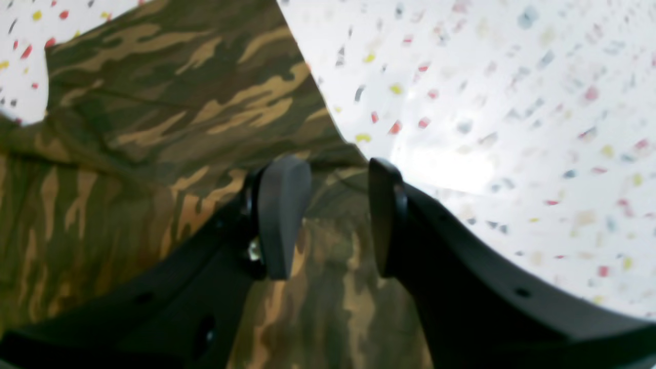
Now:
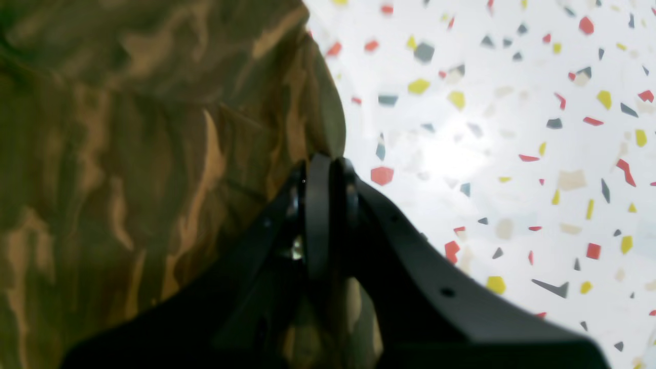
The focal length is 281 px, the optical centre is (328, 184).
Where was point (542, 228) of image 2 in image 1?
[564, 256]
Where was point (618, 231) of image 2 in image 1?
[620, 254]
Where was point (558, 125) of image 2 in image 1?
[572, 175]
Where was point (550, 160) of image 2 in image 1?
[567, 203]
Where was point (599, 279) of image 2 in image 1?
[607, 292]
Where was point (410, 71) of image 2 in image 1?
[457, 141]
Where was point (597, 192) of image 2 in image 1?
[604, 226]
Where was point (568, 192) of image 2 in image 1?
[582, 227]
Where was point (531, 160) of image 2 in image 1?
[553, 204]
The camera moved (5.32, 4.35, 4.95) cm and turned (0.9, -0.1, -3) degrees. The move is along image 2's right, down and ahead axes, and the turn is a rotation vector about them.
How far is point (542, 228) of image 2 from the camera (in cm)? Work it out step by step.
Match in image 1: (564, 256)
Lens distortion: small
Without the rotation = (564, 256) rotated by (-0.9, 0.1, 3) degrees = (562, 273)
Parallax in y = 273 - 228 = 45 px
Pixels from centre = 273 - 184 = 89 px
Depth = (focal length * move down - pixels from centre * move ahead) / parallax = (281 * 4.35 - 89 * 4.95) / 45 = (1222.35 - 440.55) / 45 = 781.8 / 45 = 17.4 cm
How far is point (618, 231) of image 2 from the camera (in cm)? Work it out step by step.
Match in image 1: (620, 254)
Lens distortion: small
Without the rotation = (620, 254) rotated by (-0.9, 0.1, 3) degrees = (618, 274)
Parallax in y = 274 - 231 = 43 px
Pixels from centre = 274 - 184 = 90 px
Depth = (focal length * move down - pixels from centre * move ahead) / parallax = (281 * 4.35 - 90 * 4.95) / 43 = (1222.35 - 445.5) / 43 = 776.85 / 43 = 18.1 cm
